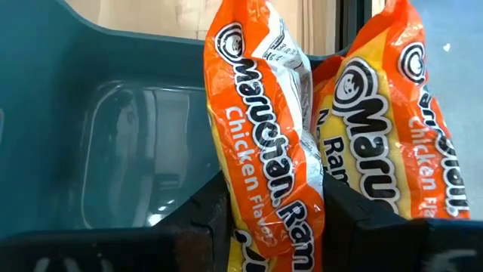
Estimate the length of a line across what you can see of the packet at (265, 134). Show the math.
Physical span ≈ 3.3 cm
Endpoints: (214, 141), (308, 130)
Span in the image = √((308 − 214)² + (141 − 130)²) = 95 px
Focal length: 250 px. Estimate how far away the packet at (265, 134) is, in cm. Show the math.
Depth = focal length × physical span / span in the image = 250 × 3.3 / 95 = 8.7 cm
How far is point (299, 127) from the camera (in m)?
0.081
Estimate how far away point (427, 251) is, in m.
0.040
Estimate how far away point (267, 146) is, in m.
0.078
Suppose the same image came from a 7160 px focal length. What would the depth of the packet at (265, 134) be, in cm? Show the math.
Depth = focal length × physical span / span in the image = 7160 × 3.3 / 95 = 248.7 cm
